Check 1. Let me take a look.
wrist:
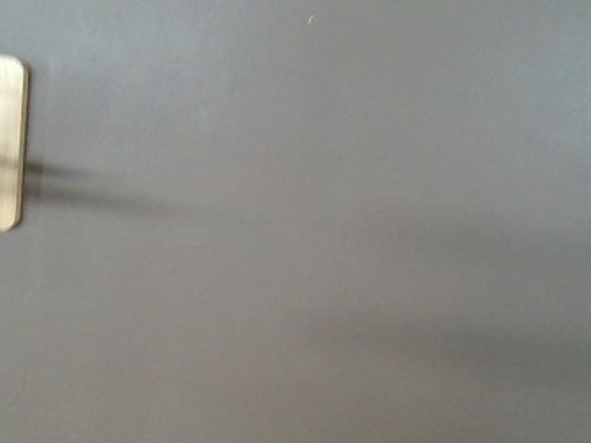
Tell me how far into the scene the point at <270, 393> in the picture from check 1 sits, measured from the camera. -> 25.0 inches.
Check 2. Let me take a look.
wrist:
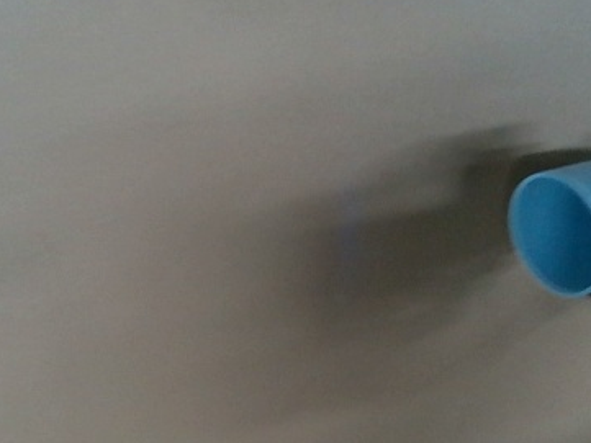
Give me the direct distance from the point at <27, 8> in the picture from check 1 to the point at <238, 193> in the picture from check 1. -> 10.0 inches.
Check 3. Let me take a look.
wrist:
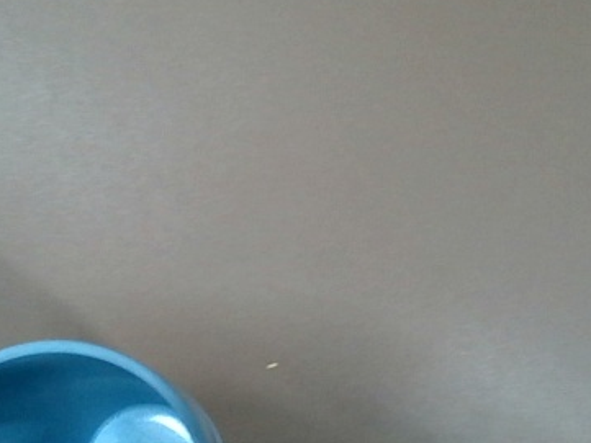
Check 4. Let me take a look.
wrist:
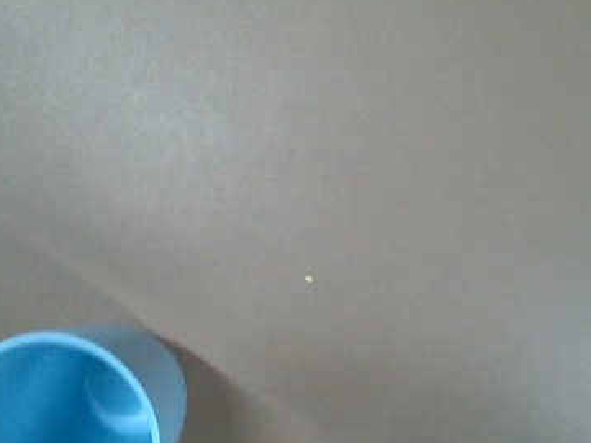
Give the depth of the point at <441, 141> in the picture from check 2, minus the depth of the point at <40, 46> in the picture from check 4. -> 3.9 inches.
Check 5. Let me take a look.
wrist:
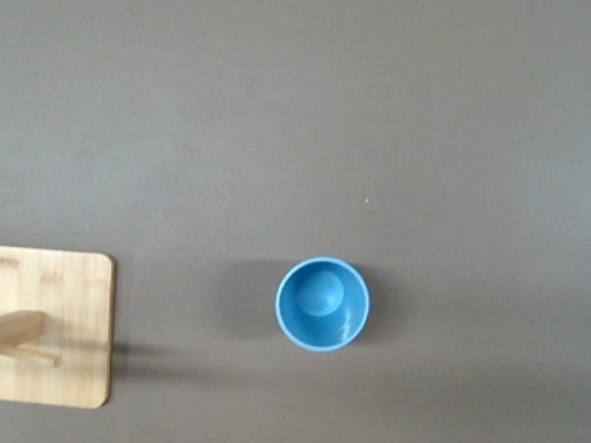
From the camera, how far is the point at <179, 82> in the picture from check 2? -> 14.5 inches.
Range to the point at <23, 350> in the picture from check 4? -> 9.1 inches.
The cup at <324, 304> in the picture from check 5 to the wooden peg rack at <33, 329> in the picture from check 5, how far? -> 11.3 inches.
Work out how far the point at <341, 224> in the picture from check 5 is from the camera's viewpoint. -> 25.2 inches.
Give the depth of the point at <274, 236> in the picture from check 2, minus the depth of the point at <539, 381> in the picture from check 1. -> -8.7 inches.
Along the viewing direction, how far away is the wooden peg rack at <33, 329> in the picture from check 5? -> 23.6 inches.
